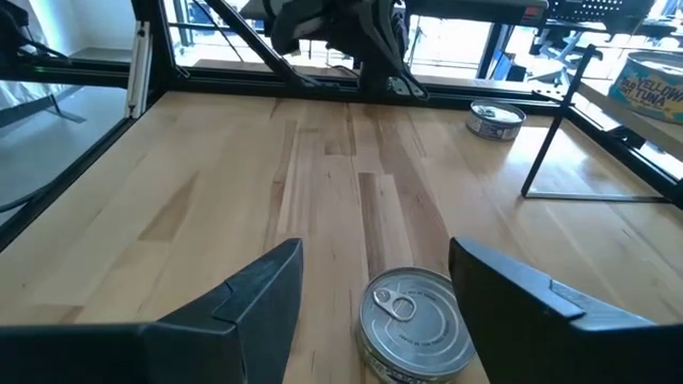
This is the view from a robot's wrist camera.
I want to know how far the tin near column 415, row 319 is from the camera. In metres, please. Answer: Around 0.242 metres
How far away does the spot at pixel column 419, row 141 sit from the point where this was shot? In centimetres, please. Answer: Around 52.0 centimetres
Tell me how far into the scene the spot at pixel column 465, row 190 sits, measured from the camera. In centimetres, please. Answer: Around 42.8 centimetres
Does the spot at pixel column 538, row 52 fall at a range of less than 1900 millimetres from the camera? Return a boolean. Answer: False
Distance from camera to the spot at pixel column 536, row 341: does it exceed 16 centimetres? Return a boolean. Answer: False
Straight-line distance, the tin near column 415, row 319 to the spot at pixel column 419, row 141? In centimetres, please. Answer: Around 32.9 centimetres
